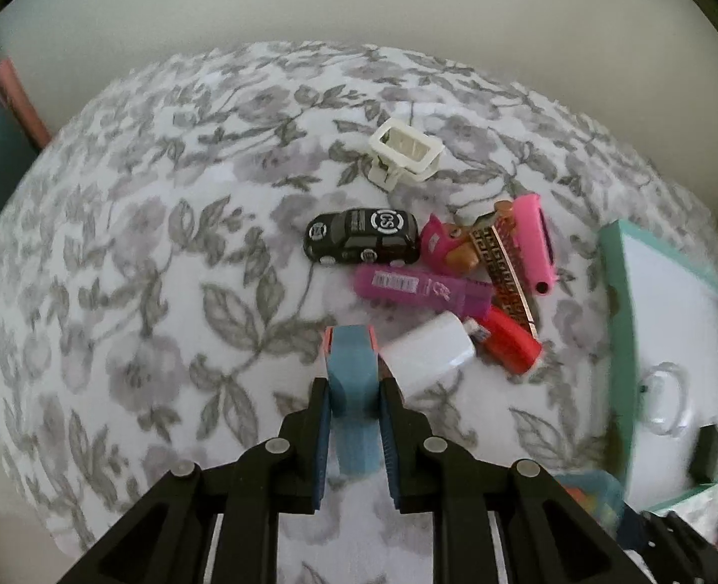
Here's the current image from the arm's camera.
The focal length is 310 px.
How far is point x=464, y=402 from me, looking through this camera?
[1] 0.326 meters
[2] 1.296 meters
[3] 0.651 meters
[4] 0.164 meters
[4]
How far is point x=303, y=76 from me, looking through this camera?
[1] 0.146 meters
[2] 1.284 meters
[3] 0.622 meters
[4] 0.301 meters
[4]
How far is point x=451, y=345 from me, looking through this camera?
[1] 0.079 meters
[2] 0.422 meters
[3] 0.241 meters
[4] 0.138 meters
[4]
